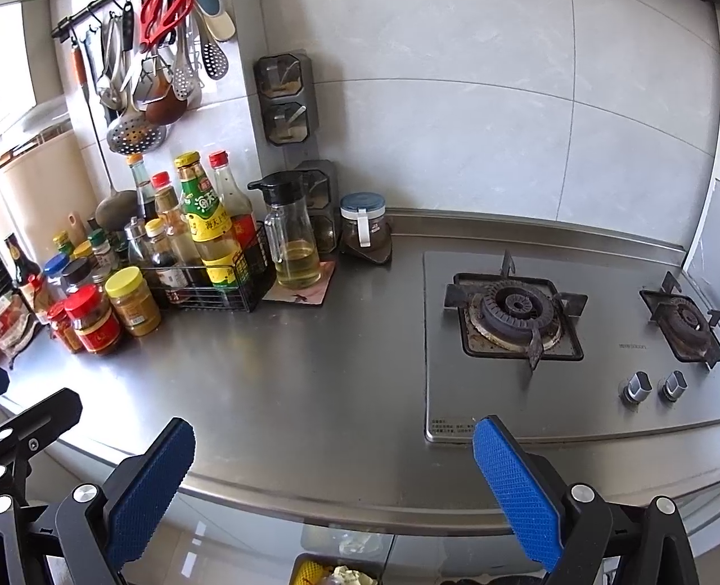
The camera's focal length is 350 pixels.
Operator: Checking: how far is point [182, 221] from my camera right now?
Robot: 49.7 cm
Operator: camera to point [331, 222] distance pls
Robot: 65.6 cm
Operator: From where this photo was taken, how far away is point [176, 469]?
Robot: 8.3 cm
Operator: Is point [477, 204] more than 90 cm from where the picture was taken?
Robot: no
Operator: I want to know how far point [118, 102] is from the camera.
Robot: 43.0 cm
